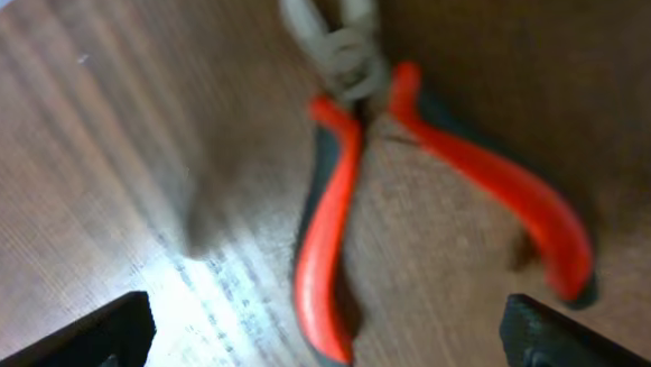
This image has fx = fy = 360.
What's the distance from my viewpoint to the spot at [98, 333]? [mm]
Looks like 74mm.
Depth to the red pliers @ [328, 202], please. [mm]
It's 93mm away.
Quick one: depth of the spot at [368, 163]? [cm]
Around 9.7cm.
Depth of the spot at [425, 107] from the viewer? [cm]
8.2cm or so.
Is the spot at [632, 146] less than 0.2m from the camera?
yes
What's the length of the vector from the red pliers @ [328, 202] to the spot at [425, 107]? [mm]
I get 33mm.
